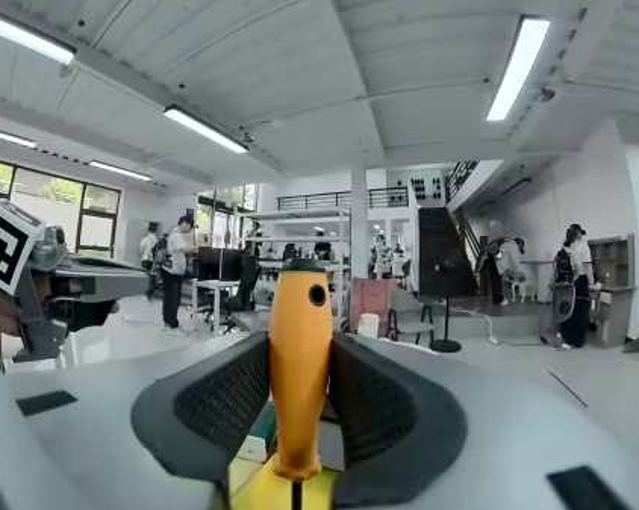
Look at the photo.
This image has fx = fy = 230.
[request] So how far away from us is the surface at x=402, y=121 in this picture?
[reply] Roughly 261.4 centimetres from the viewpoint.
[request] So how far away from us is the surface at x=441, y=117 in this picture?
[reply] Roughly 242.2 centimetres from the viewpoint.
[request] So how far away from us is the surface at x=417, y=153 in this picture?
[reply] Roughly 328.5 centimetres from the viewpoint.
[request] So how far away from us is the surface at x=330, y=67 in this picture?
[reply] Roughly 171.3 centimetres from the viewpoint.
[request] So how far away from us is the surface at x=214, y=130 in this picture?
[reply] Roughly 216.4 centimetres from the viewpoint.
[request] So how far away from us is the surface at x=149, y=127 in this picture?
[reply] Roughly 253.6 centimetres from the viewpoint.
